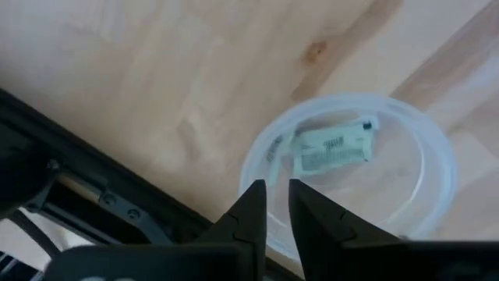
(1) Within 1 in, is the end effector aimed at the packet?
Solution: No
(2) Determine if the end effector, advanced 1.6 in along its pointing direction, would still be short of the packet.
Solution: Yes
